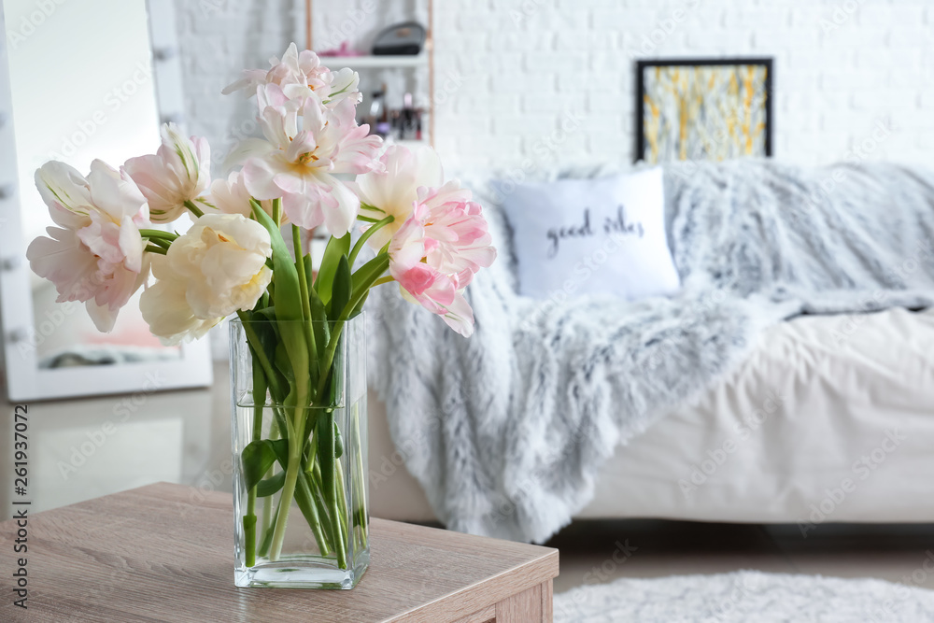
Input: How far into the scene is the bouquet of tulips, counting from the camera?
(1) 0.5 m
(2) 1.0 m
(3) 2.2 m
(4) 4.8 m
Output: 2
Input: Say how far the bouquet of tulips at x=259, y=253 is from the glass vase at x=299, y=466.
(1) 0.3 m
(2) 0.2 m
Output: 2
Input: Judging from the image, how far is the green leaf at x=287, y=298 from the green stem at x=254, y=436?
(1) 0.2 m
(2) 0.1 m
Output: 2
